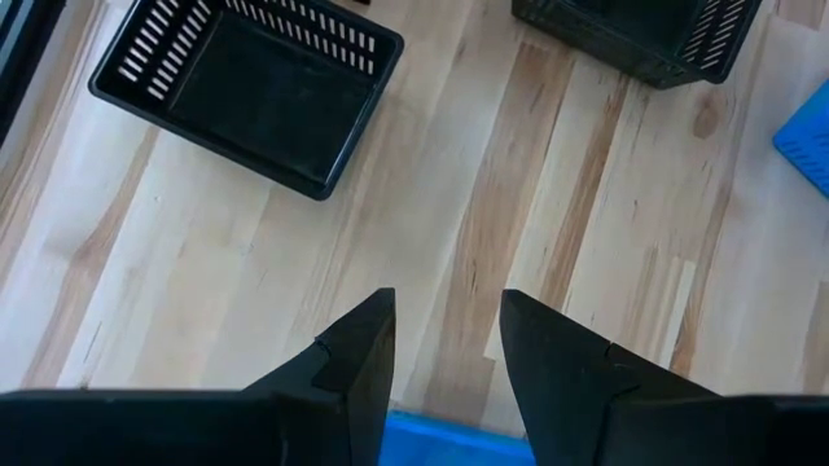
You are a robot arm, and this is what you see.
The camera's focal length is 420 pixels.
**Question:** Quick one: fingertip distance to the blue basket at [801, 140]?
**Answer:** Estimated at 34.7 cm.

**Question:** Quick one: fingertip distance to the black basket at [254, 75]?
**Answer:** Estimated at 27.0 cm.

